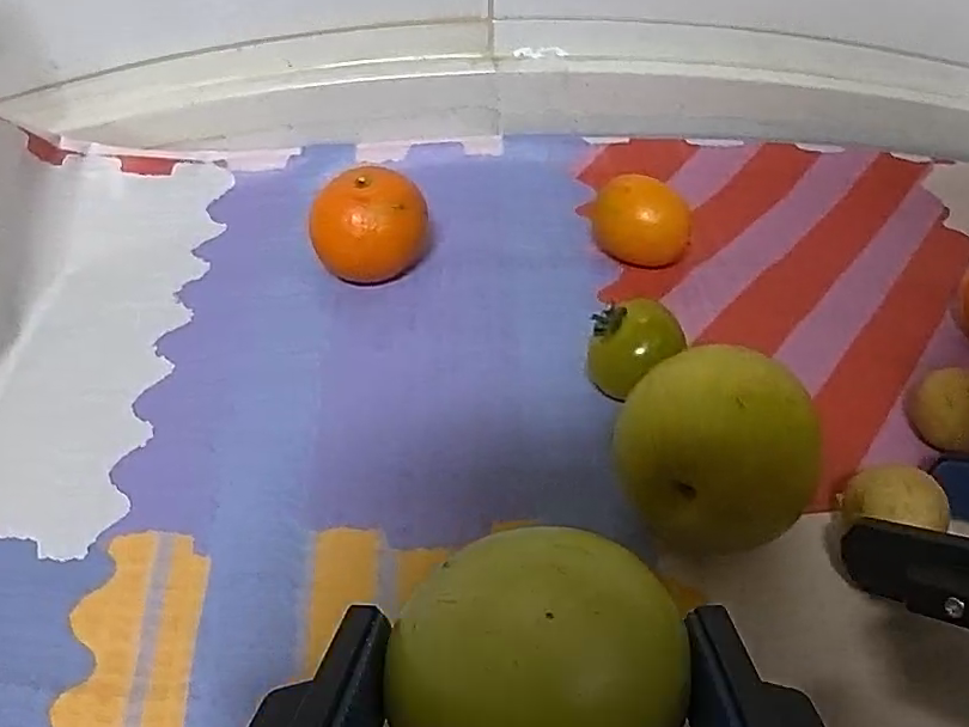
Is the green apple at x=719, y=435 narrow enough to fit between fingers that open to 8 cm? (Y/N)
Y.
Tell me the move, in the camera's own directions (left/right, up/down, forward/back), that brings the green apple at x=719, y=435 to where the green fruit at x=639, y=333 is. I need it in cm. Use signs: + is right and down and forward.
[-1, -3, 5]
